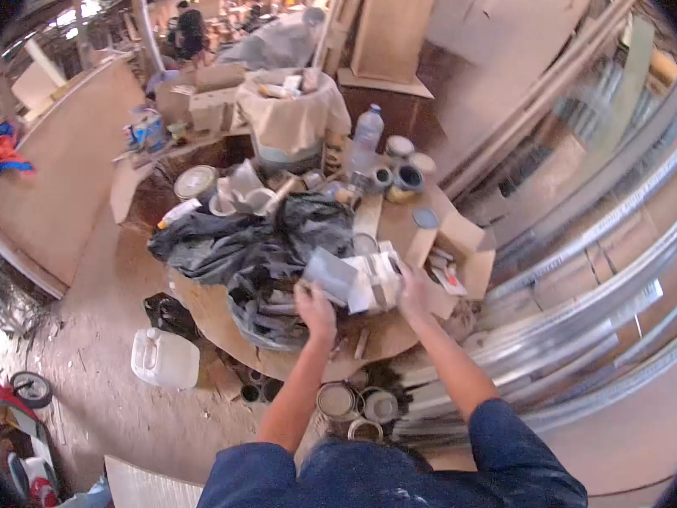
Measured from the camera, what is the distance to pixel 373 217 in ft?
3.069

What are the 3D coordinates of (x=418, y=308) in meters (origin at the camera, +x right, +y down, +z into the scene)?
(0.165, 0.113, 0.516)

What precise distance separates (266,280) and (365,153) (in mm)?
581

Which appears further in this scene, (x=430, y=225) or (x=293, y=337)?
(x=430, y=225)

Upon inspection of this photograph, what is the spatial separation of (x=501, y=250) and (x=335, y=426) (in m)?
1.158

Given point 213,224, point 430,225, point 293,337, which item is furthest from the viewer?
point 430,225

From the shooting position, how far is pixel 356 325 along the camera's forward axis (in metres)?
0.728

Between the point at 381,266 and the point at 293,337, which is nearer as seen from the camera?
the point at 293,337

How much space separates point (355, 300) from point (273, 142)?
20.90 inches

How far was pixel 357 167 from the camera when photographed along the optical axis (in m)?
0.889

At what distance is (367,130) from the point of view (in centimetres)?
83.0

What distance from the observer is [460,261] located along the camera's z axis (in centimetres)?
76.9

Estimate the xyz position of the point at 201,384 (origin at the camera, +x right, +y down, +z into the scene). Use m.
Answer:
(-0.805, 0.760, 1.228)

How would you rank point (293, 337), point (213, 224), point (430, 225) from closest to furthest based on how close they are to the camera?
point (293, 337)
point (213, 224)
point (430, 225)

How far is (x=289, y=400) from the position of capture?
1.248 ft

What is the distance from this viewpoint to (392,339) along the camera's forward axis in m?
0.765

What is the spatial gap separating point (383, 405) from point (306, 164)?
3.668 ft

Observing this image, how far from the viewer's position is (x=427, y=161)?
3.050ft

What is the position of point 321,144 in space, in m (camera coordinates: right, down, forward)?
(-0.056, -0.364, 0.813)

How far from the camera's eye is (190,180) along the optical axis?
2.425ft

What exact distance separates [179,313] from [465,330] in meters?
1.424

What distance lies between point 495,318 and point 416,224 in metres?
0.514

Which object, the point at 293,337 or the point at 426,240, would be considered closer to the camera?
the point at 293,337
